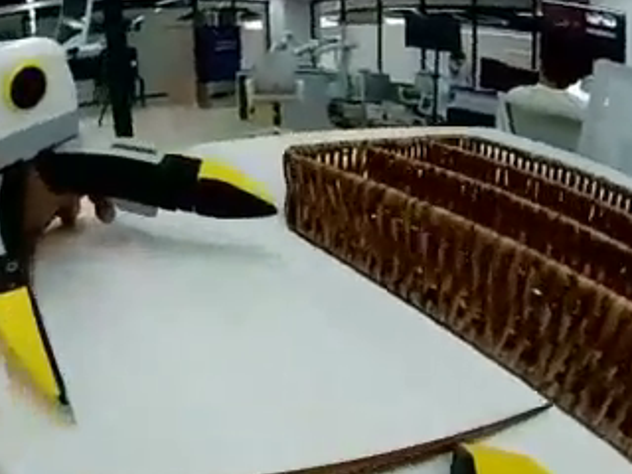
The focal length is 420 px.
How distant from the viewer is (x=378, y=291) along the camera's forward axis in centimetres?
22.4

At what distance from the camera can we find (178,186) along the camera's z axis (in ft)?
0.713

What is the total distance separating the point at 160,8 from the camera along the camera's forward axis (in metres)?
4.782

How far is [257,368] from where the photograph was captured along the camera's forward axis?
16.0 centimetres

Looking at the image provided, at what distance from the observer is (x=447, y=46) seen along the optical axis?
3539mm

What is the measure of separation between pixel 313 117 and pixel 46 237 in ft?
14.875

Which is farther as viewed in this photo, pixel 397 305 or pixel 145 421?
pixel 397 305

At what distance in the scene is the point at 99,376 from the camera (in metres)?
0.140

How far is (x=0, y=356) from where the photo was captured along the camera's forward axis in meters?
0.137

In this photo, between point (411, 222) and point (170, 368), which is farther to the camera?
point (411, 222)

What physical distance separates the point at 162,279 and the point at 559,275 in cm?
19.5

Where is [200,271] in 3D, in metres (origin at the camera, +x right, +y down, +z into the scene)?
(-0.065, 0.019, 0.228)

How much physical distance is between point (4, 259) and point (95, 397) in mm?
68

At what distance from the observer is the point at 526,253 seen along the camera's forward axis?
0.495 ft

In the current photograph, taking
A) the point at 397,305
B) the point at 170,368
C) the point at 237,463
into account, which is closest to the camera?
the point at 237,463

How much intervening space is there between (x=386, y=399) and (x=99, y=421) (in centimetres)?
10.7

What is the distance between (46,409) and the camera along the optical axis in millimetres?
118

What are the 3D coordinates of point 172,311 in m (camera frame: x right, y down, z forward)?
(-0.068, 0.036, 0.190)

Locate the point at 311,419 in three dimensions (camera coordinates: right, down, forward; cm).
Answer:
(0.1, 6.4, 13.8)

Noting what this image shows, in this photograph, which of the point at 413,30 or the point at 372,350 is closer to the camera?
the point at 372,350

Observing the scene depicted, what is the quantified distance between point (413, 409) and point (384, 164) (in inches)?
8.11

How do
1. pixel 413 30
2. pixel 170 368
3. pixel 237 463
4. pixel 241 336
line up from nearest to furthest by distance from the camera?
1. pixel 237 463
2. pixel 170 368
3. pixel 241 336
4. pixel 413 30

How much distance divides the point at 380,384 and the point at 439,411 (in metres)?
0.027
